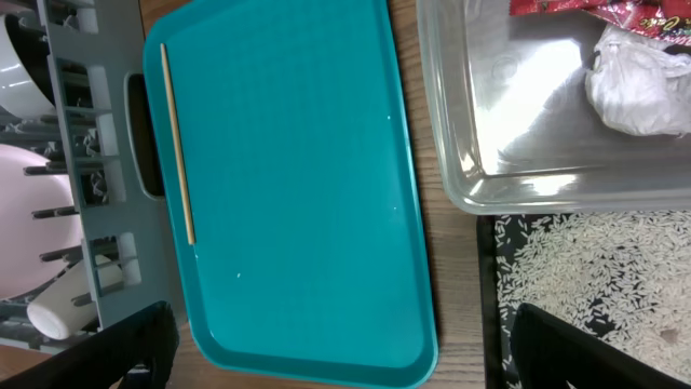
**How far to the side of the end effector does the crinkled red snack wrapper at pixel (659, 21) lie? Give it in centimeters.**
That's 17.6 centimeters right.

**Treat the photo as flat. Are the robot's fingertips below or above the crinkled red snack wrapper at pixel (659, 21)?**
The robot's fingertips appear below the crinkled red snack wrapper at pixel (659, 21) in the photo.

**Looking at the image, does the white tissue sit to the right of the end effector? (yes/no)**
Yes

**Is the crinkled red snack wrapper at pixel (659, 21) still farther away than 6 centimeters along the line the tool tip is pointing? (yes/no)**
Yes

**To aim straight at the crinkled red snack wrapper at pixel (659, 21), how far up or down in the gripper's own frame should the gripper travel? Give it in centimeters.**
Looks like 7.8 centimeters up.

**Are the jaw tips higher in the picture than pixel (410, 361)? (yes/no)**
Yes.

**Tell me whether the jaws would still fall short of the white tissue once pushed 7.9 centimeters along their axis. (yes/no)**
Yes

